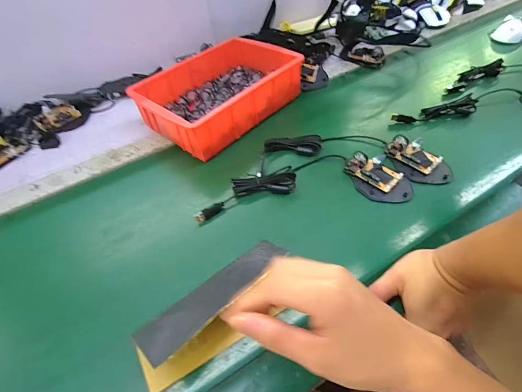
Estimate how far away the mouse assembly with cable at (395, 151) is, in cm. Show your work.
Edges: (266, 140), (452, 176)
Real size ≈ 32.3 cm
Apparent size = √((452 - 266)² + (176 - 140)²) = 189 px
Focal length ≈ 300 px
Depth = focal length × real size / apparent size = 300 × 32.3 / 189 = 51.3 cm
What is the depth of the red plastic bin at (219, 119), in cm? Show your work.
Edges: (153, 131), (302, 56)
Real size ≈ 32.9 cm
Apparent size = √((302 - 153)² + (131 - 56)²) = 167 px
Depth = focal length × real size / apparent size = 300 × 32.9 / 167 = 59.1 cm
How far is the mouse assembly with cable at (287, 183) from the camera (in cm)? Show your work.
Edges: (200, 211), (406, 178)
Real size ≈ 32.6 cm
Apparent size = √((406 - 200)² + (211 - 178)²) = 209 px
Depth = focal length × real size / apparent size = 300 × 32.6 / 209 = 46.8 cm
